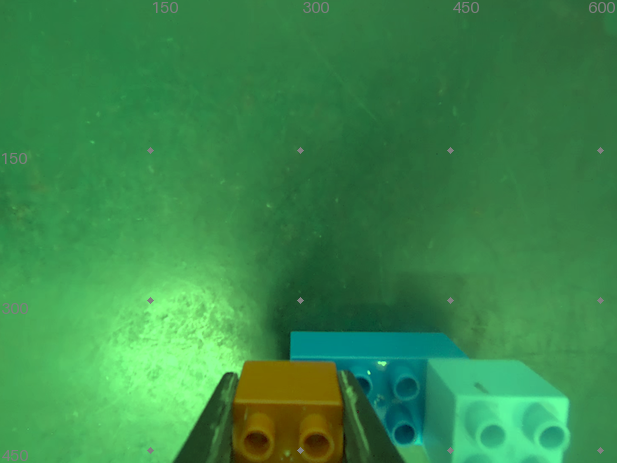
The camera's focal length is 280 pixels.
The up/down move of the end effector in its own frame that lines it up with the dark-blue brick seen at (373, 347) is 6 mm up.
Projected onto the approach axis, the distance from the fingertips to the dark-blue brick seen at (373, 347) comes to 13 mm.
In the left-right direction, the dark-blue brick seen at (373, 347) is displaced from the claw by 35 mm to the right.
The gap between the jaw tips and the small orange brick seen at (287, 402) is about 24 mm.
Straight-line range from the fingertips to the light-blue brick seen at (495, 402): 63 mm.
